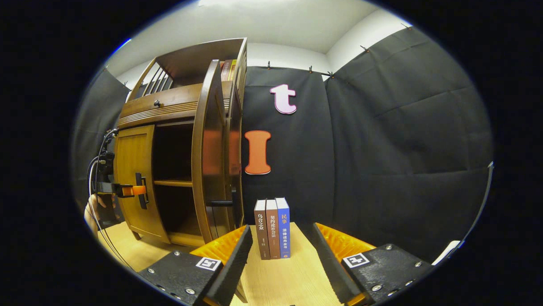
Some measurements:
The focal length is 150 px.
The distance from the camera to the point at [267, 70] is 1089 millimetres.
Looking at the point at [295, 118] and the point at [376, 114], the one further back is the point at [295, 118].
Seen from the camera, the point at [275, 258] lies at a depth of 441 millimetres.
The point at [253, 265] lies at a distance from the point at [295, 118] of about 1032 millimetres.
In camera coordinates, the point at [248, 173] has a depth of 929 millimetres.
From the lens, the point at [197, 213] is about 124 millimetres away.
Relative to the camera, the point at [253, 265] sits at a depth of 395 millimetres.
